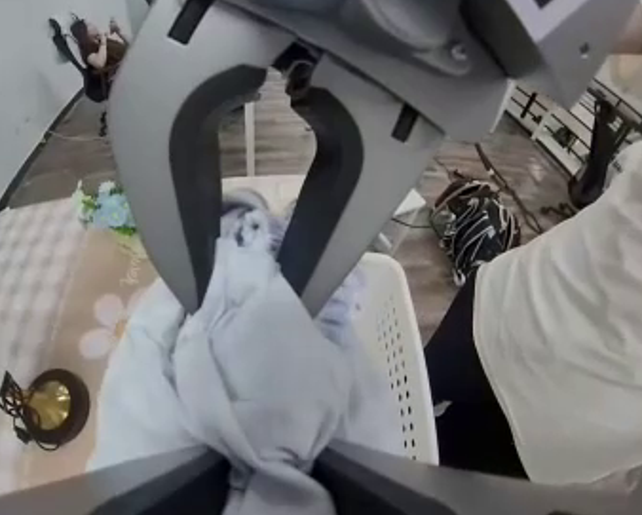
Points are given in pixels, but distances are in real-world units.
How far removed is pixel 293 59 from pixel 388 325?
0.280 meters

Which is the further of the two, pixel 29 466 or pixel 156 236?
pixel 29 466

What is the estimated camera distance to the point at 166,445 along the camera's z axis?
0.084m

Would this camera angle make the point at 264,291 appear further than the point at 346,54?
Yes

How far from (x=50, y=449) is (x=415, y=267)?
64.15 inches

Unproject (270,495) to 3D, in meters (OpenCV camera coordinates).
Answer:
(-0.013, 0.078, 0.075)

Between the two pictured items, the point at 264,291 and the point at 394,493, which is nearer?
the point at 394,493

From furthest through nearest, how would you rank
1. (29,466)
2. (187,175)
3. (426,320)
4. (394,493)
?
(426,320) → (29,466) → (187,175) → (394,493)

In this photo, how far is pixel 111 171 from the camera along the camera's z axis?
75.22 inches

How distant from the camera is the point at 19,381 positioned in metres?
0.293

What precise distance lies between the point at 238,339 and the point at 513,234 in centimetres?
162.5

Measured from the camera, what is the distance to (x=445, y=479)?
65 millimetres

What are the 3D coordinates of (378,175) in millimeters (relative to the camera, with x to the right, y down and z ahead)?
(21, -29, 106)

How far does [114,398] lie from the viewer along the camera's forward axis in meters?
0.090

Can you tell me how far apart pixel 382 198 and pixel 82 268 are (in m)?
0.628

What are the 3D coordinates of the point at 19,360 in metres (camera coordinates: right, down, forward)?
(-0.532, 0.167, 0.315)

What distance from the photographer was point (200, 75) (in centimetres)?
7.8

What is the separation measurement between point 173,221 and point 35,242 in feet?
2.447

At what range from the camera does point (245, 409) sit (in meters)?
0.089

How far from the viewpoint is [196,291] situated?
0.346ft

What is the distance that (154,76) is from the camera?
0.244 feet

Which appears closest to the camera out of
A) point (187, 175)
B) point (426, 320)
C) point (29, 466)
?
point (187, 175)

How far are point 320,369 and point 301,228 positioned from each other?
57 millimetres
